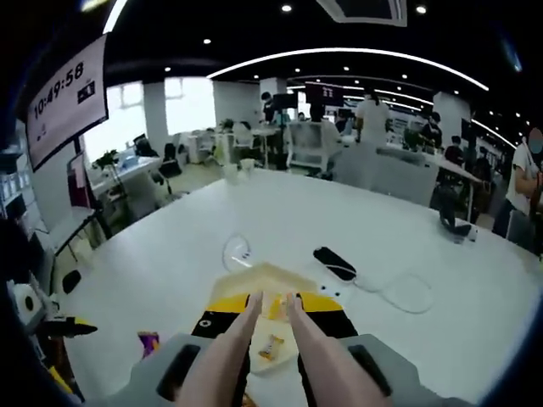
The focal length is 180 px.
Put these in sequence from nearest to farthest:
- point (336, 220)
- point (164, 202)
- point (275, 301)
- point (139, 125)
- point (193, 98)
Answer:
1. point (275, 301)
2. point (336, 220)
3. point (164, 202)
4. point (139, 125)
5. point (193, 98)

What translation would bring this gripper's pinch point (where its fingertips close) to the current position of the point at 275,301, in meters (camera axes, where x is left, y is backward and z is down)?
(0.010, -0.164, 0.107)

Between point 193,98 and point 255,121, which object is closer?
point 193,98

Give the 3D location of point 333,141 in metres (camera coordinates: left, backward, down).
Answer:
(-0.676, -1.901, -0.805)

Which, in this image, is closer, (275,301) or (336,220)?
(275,301)

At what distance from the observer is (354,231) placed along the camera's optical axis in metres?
0.497

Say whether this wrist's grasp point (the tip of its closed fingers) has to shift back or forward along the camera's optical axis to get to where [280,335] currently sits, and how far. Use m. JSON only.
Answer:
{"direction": "forward", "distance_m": 0.120}

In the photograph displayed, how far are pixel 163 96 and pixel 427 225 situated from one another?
5493mm

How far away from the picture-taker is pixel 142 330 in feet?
0.727

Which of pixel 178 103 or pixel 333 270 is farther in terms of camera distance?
pixel 178 103

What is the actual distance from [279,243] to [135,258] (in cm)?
43.0

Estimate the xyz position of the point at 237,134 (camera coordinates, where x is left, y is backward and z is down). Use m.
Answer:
(0.733, -3.238, -1.487)

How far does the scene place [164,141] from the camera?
12.754 ft

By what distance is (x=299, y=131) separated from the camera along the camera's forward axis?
190.2 centimetres

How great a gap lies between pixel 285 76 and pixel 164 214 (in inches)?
253.65

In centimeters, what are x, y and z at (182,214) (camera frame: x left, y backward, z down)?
(34.2, -60.8, 1.7)

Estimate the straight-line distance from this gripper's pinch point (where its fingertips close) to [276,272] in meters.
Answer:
0.235

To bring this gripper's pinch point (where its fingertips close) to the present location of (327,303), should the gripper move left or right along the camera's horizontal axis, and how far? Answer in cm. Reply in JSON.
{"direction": "right", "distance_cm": 1.9}

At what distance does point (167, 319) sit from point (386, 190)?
969mm

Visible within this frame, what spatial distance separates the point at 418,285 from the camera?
0.295 m

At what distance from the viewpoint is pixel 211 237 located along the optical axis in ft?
1.617

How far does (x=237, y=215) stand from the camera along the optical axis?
59.4 cm

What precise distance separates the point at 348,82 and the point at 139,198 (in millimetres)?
6534

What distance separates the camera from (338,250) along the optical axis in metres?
0.434

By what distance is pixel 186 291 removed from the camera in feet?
1.072

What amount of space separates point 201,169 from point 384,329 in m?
4.329

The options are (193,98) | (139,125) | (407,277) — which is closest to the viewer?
(407,277)
